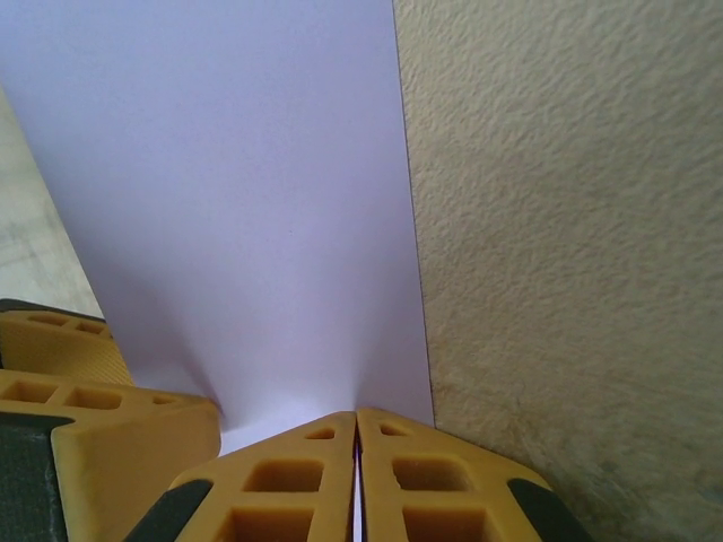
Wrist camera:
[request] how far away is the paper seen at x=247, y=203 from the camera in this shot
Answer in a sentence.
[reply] From where the picture was taken, the paper seen at x=247, y=203 is about 0.084 metres away.
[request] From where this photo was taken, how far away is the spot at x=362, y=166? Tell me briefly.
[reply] The depth of the spot at x=362, y=166 is 0.067 metres.
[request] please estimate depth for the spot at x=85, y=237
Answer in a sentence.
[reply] Seen from the camera, the spot at x=85, y=237 lies at a depth of 0.104 metres.
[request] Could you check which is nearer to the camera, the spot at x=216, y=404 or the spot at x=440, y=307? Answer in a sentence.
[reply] Looking at the spot at x=216, y=404 and the spot at x=440, y=307, what sits nearer the lens is the spot at x=440, y=307.
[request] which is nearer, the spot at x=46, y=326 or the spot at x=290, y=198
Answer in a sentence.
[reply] Of the spot at x=46, y=326 and the spot at x=290, y=198, the one in front from the camera's view is the spot at x=290, y=198.
